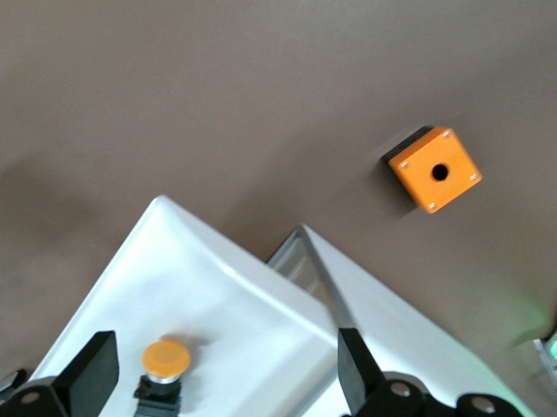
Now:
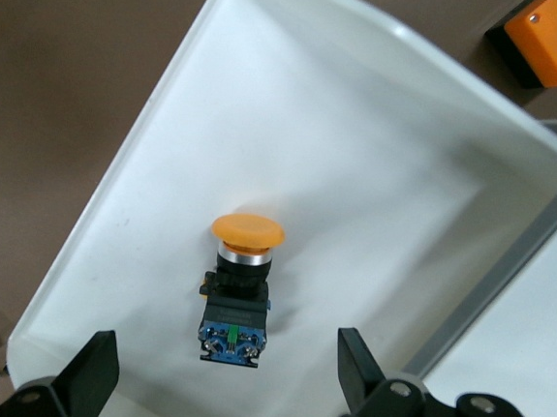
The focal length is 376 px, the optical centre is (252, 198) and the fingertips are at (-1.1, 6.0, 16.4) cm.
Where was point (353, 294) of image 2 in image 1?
[239, 390]
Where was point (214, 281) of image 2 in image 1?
[143, 390]
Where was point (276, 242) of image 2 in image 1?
[183, 368]
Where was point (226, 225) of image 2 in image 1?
[150, 358]
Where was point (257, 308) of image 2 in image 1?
[169, 407]
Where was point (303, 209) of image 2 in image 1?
[206, 337]
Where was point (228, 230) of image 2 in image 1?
[151, 362]
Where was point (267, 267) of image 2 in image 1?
[176, 383]
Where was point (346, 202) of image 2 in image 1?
[233, 335]
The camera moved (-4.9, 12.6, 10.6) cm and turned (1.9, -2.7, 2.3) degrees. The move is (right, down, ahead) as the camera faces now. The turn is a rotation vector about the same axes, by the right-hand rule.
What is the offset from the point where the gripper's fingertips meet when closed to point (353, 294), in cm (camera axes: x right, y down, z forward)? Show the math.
Match in image 1: (239, 390)
Lens distortion: small
Corrected for the turn = (239, 390) rotated by (-1.9, 2.7, -2.3) degrees = (265, 406)
Parallax in y = 406 - 294 = 112 px
Pixels from centre = 406 - 198 = 208 px
Depth = (focal length · move down - pixels from centre · move ahead) / parallax = (376 · 12.6 - 208 · 10.6) / 112 = (4737.6 - 2204.8) / 112 = 2532.8 / 112 = 22.6 cm
Right of the camera = (x - centre x) · depth / focal length = (353 - 252) · 22.6 / 376 = 6.1 cm
Down from the camera = (y - centre y) · depth / focal length = (294 - 198) · 22.6 / 376 = 5.8 cm
From the fingertips = (right, down, depth) - fingertips = (6.1, 5.8, 22.6) - (-1.1, 6.0, 16.4) = (7.2, -0.2, 6.2) cm
Would closing now pinch that exact spot? no
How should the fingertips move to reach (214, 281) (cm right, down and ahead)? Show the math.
Match in image 1: (143, 390)
Lens distortion: small
Corrected for the turn = (143, 390) rotated by (-1.9, 2.7, -2.3) degrees = (168, 407)
Parallax in y = 407 - 281 = 126 px
Pixels from centre = 407 - 198 = 209 px
Depth = (focal length · move down - pixels from centre · move ahead) / parallax = (376 · 12.6 - 209 · 10.6) / 126 = (4737.6 - 2215.4) / 126 = 2522.2 / 126 = 20.0 cm
Right of the camera = (x - centre x) · depth / focal length = (214 - 252) · 20.0 / 376 = -2.0 cm
Down from the camera = (y - centre y) · depth / focal length = (281 - 198) · 20.0 / 376 = 4.4 cm
From the fingertips = (right, down, depth) - fingertips = (-2.0, 4.4, 20.0) - (-1.1, 6.0, 16.4) = (-0.9, -1.6, 3.6) cm
Would closing now pinch that exact spot? no
